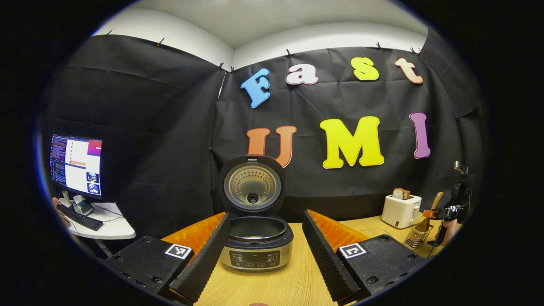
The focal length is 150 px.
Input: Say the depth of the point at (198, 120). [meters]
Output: 0.940m
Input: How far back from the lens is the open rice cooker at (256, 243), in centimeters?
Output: 28.9cm
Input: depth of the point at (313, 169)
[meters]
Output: 0.743m
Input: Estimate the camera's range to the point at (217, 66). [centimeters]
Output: 107.2cm
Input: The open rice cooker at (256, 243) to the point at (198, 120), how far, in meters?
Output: 0.955m
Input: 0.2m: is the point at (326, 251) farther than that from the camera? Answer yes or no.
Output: no
